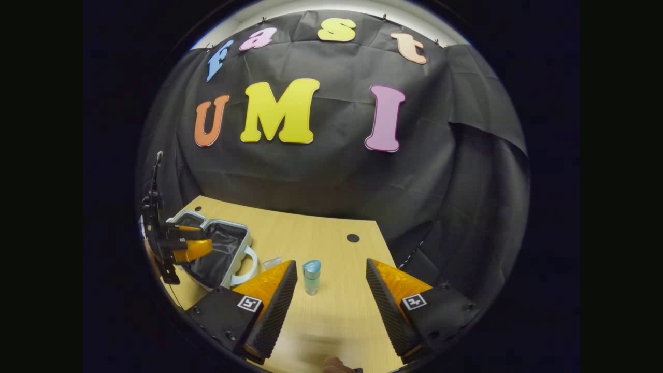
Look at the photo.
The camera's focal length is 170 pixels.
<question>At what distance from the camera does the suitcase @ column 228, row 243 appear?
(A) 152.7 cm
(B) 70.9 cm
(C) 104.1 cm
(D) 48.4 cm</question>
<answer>(D) 48.4 cm</answer>
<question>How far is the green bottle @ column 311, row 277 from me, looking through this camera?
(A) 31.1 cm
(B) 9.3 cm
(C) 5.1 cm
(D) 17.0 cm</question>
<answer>(A) 31.1 cm</answer>
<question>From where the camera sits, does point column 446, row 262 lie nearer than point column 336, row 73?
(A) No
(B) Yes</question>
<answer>(A) No</answer>
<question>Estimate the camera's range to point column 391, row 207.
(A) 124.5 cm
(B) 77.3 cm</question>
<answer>(B) 77.3 cm</answer>
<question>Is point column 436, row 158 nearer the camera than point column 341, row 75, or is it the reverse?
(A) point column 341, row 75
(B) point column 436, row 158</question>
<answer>(A) point column 341, row 75</answer>
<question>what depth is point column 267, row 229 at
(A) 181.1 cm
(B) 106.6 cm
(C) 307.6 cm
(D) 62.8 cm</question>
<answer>(D) 62.8 cm</answer>
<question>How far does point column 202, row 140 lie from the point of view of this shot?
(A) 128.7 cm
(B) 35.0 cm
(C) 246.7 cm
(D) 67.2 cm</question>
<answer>(D) 67.2 cm</answer>
